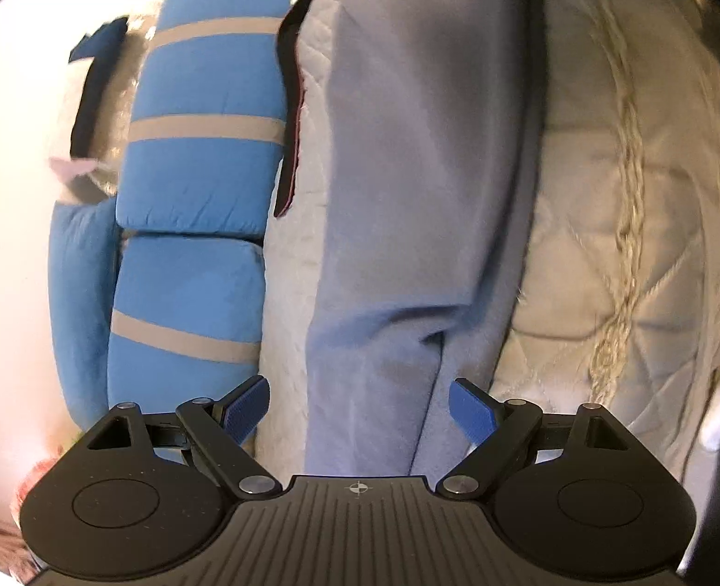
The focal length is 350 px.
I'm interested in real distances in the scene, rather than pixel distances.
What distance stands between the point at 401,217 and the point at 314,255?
21.4 centimetres

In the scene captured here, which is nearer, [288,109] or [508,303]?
[508,303]

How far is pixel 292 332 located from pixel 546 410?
34.8 centimetres

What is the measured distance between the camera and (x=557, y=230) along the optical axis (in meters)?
0.12

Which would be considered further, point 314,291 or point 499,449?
point 314,291

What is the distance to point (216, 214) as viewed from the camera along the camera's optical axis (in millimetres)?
558

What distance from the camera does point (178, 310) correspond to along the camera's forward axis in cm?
56.2

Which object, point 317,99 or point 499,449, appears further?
point 317,99

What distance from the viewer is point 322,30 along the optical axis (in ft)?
1.31

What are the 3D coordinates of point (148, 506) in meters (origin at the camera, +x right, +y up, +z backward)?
(-0.040, -0.040, -0.047)

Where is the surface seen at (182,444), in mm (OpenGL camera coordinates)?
(-53, -44, -85)

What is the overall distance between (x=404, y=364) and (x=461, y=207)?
3.28 inches

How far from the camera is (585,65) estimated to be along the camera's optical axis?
0.10 m

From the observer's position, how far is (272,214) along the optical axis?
0.56 m

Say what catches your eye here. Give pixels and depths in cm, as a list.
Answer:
- quilted beige bedspread (587, 250): 11.4 cm
- grey-blue garment (397, 185): 17.2 cm

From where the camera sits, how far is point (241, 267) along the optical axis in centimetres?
57.4

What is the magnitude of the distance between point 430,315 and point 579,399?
0.08 meters

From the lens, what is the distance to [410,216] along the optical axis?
0.17 metres
